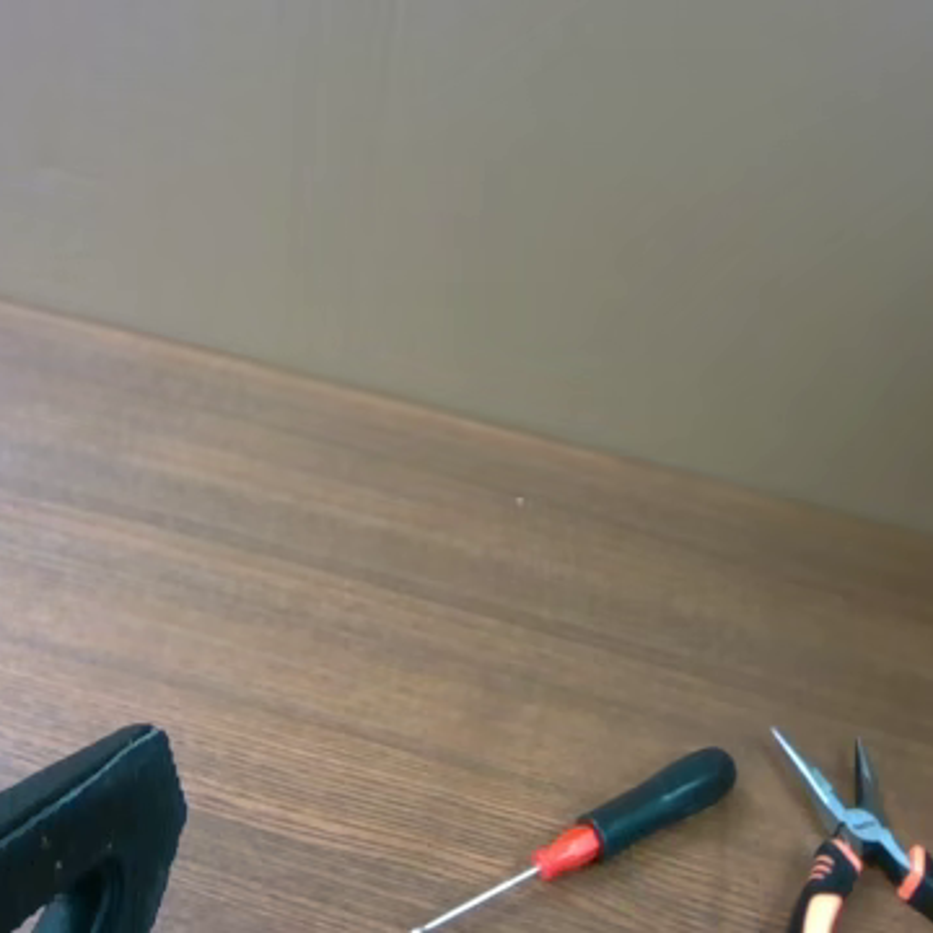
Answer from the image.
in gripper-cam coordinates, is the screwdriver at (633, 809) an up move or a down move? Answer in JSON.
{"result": "down"}
